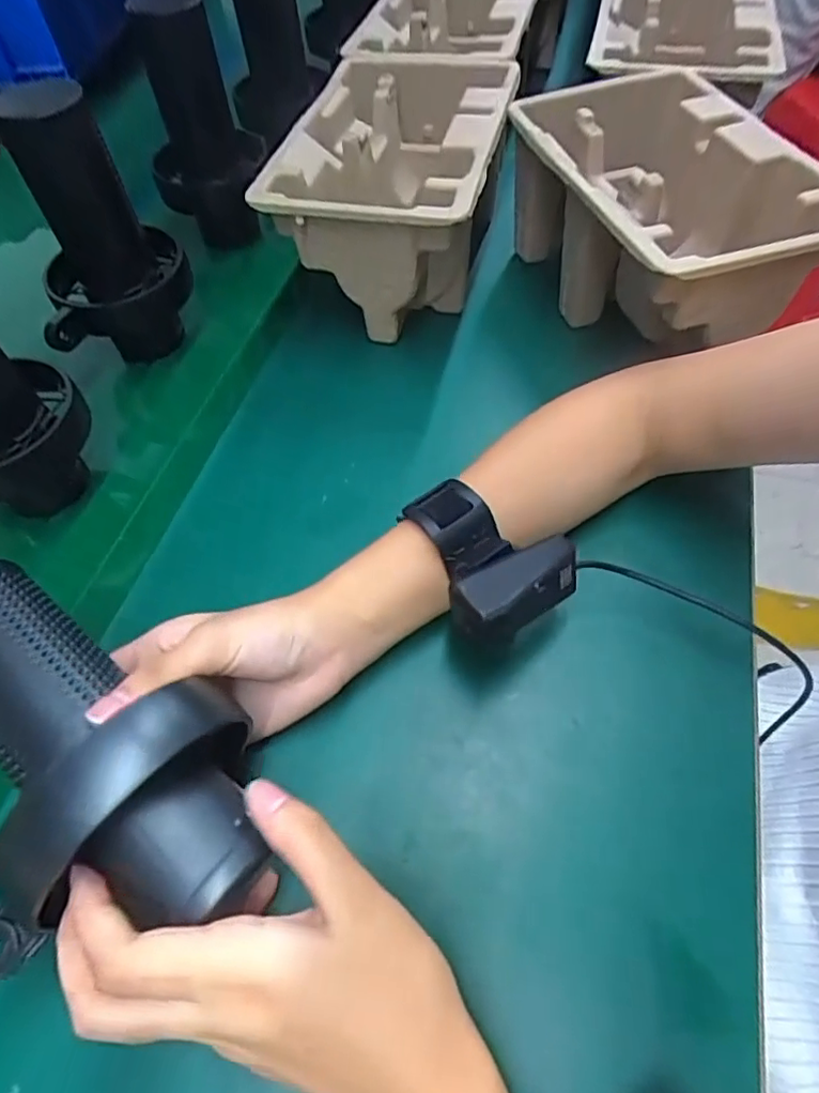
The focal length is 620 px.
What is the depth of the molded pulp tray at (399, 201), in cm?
48.1
